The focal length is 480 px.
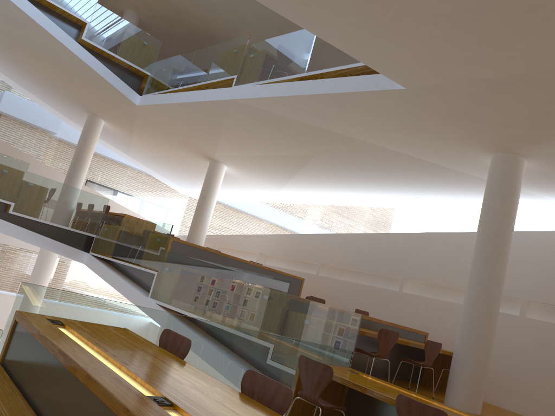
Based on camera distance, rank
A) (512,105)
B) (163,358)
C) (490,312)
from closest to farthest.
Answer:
(163,358)
(512,105)
(490,312)

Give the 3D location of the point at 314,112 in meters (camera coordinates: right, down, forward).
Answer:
(0.55, -1.41, 7.06)

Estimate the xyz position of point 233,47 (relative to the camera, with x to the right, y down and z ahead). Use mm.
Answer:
(-760, -2764, 8267)

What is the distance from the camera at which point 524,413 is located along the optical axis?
6861 mm

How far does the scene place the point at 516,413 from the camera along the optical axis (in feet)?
22.7

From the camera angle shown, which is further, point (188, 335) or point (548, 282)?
point (548, 282)

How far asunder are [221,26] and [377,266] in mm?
6991

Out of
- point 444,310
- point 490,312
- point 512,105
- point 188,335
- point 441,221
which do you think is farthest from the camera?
point 441,221

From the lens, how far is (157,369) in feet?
7.91

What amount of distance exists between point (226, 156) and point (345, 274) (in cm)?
378

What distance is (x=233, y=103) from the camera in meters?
7.83

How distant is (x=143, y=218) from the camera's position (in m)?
15.0

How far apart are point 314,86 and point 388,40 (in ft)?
6.83

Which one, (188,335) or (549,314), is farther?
(549,314)

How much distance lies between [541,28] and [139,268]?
6.66 meters

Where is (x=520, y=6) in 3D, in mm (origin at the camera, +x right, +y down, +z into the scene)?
(1777, -1472, 3513)

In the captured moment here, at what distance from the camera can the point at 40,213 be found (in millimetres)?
8922

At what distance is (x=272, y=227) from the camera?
1247 cm

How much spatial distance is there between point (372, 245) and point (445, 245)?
1.61 metres

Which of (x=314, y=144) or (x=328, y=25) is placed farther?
(x=314, y=144)

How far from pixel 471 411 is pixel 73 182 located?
9978mm

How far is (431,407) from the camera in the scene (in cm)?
304

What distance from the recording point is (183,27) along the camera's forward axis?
41.2ft
